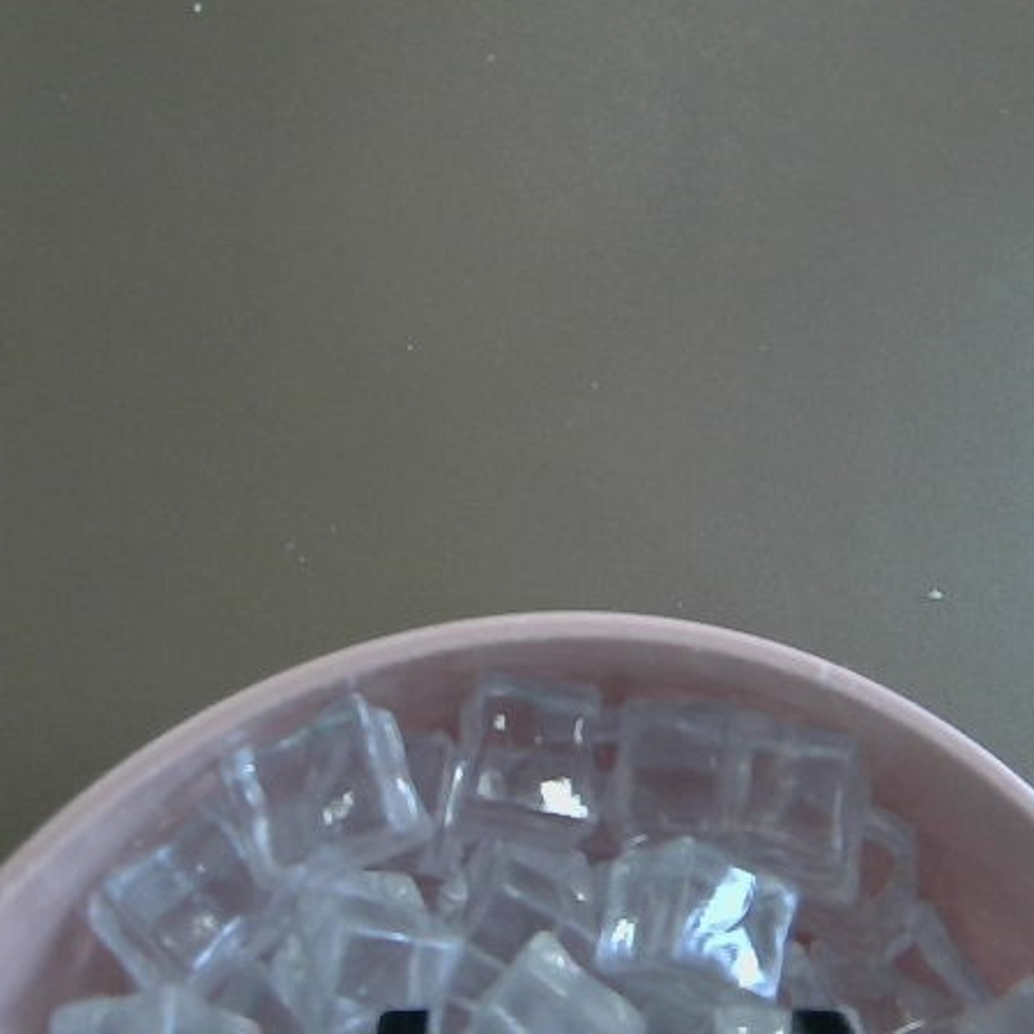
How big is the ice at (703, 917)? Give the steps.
Physical size: about 3.0 cm
Edges: (606, 898), (786, 934)
Size in the image = sqrt((786 - 606)^2 + (934 - 898)^2) = 184 px
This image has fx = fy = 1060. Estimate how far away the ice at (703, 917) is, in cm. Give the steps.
Distance from the camera = focal length * physical size / size in the image = 1060 * 3.0 / 184 = 17.3 cm
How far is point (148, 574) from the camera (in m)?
0.238
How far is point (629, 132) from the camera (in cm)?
26.8
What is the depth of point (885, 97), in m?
0.278
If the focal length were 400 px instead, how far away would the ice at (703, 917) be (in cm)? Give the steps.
Distance from the camera = focal length * physical size / size in the image = 400 * 3.0 / 184 = 6.5 cm
